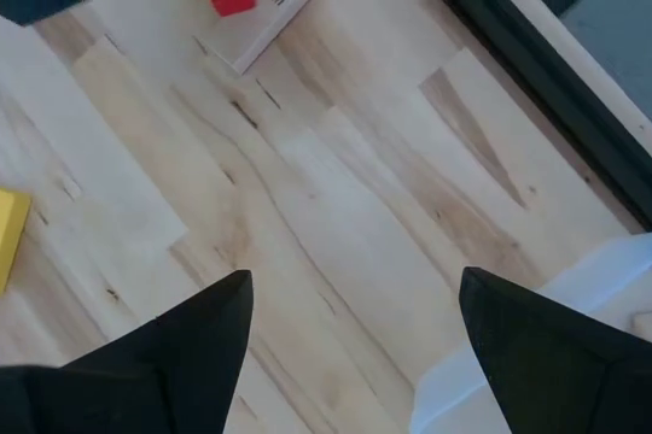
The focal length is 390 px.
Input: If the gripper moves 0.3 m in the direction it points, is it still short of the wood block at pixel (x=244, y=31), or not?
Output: No
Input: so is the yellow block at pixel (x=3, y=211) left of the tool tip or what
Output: Yes
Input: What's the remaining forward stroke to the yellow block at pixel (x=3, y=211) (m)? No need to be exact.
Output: 0.16
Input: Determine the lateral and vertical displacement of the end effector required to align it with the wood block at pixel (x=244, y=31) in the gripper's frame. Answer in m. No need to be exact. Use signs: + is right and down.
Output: (-0.06, -0.08)
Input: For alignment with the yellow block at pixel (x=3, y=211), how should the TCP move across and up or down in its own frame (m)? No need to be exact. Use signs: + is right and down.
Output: (-0.23, 0.03)
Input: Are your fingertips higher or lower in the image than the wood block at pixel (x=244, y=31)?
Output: Lower
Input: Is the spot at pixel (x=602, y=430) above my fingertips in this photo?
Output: No
